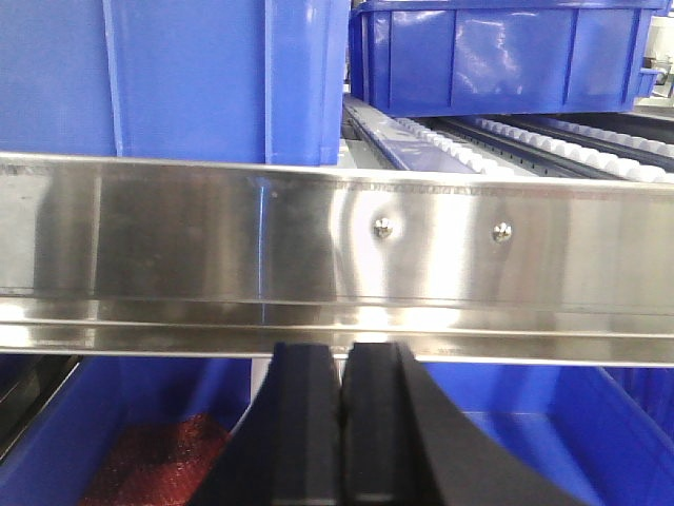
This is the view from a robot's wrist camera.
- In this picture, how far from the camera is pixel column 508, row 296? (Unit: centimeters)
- approximately 26.9 cm
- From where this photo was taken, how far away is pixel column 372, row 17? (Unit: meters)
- approximately 0.761 m
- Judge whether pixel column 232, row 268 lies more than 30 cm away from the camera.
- no
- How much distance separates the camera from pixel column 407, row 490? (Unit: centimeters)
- approximately 7.4 cm
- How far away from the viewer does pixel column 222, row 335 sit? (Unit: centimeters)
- approximately 26.8 cm
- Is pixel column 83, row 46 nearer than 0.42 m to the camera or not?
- yes
